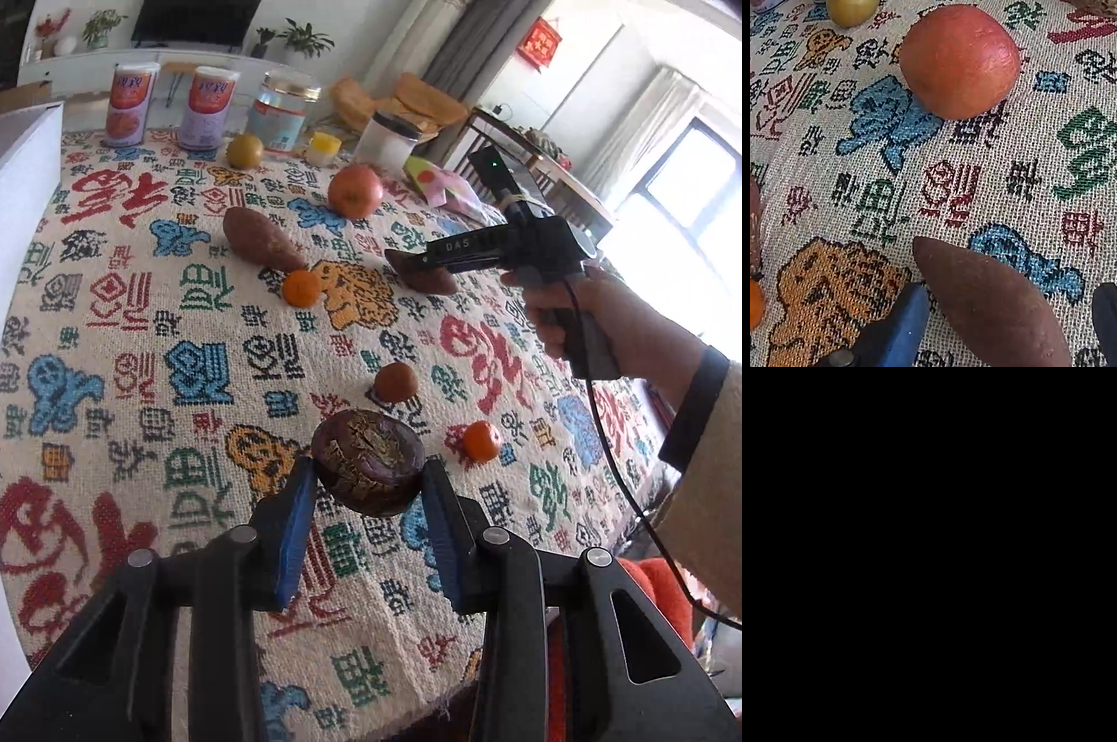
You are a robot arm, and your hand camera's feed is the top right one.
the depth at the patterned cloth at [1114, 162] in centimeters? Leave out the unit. 18
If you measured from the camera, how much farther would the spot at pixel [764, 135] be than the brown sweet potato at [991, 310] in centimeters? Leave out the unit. 13
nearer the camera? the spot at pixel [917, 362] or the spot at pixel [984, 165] spot at pixel [917, 362]
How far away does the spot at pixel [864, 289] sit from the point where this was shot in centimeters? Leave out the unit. 18
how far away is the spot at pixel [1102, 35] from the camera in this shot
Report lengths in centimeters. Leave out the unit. 23
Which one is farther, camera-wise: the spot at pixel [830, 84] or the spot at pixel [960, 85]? spot at pixel [830, 84]
